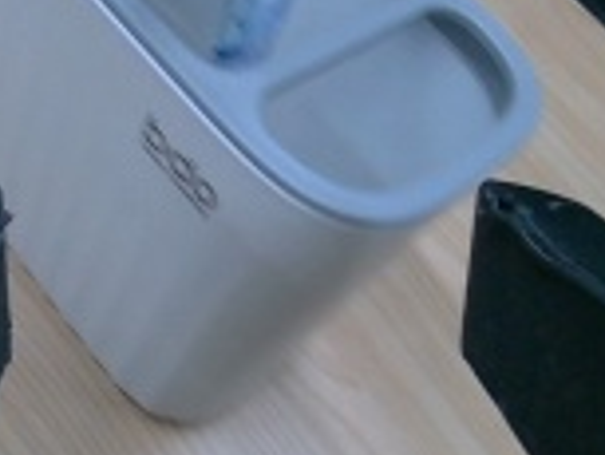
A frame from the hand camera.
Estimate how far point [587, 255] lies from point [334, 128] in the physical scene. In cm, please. about 11.6 centimetres
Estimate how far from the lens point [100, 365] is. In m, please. about 0.234 metres
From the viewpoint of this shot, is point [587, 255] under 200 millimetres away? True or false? true
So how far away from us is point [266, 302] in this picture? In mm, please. about 174 millimetres
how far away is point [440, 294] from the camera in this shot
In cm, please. about 30.0 centimetres
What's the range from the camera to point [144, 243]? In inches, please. about 7.2 inches
